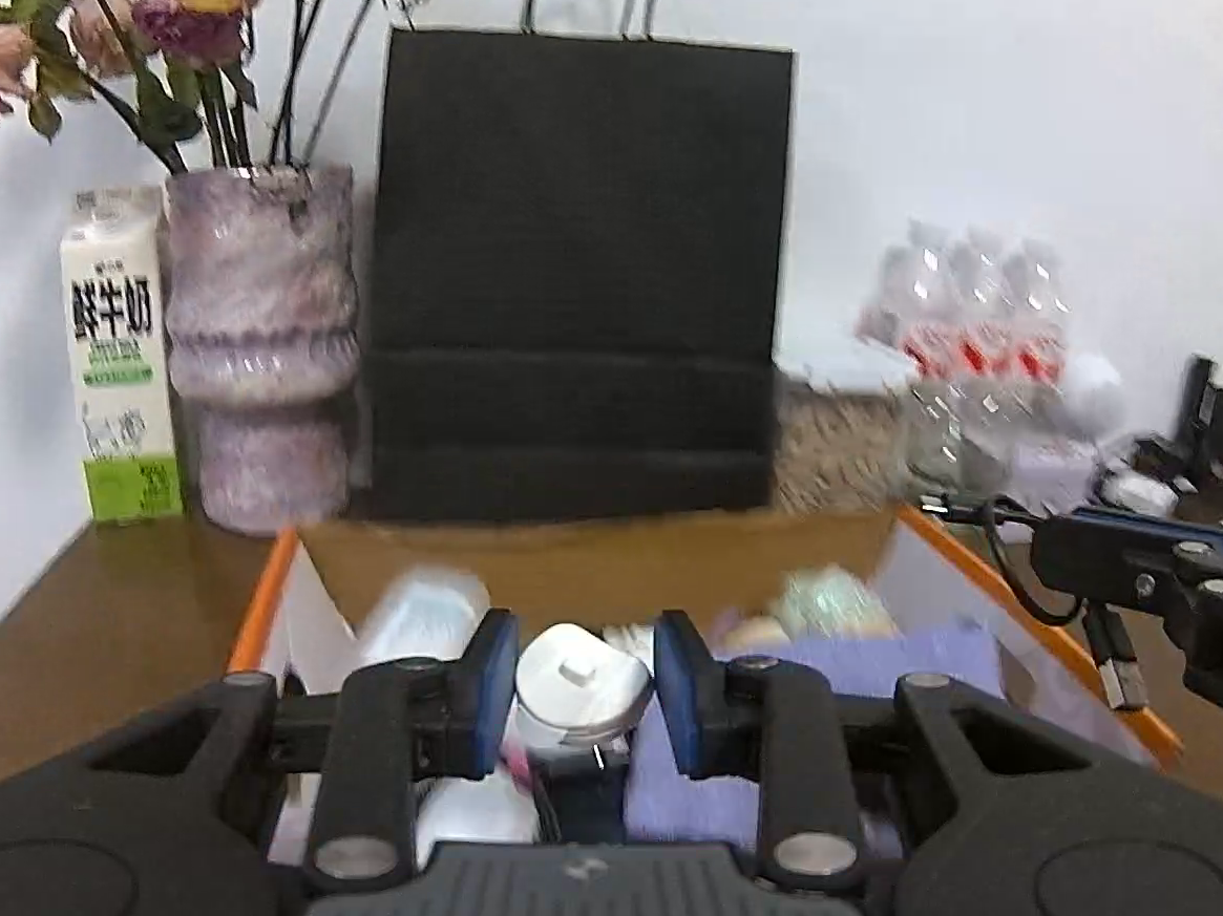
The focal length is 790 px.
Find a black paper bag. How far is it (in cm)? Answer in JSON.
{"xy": [581, 270], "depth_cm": 46.9}
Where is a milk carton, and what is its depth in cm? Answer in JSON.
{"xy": [119, 354], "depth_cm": 46.0}
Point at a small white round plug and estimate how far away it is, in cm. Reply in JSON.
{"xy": [581, 684], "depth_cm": 14.1}
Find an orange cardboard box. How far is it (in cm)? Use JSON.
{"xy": [260, 616], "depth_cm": 28.0}
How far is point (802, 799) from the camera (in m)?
0.069
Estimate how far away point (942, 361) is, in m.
0.567
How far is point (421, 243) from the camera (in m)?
0.454
